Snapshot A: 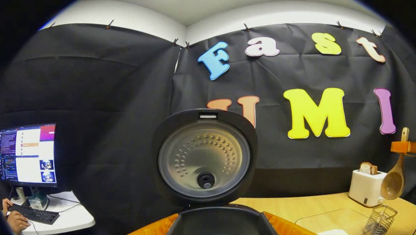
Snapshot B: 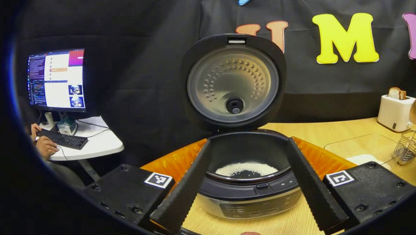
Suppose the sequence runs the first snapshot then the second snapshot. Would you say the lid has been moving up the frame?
yes
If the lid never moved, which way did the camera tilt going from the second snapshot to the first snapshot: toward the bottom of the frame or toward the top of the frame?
toward the top of the frame
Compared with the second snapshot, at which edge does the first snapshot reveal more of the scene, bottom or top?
top
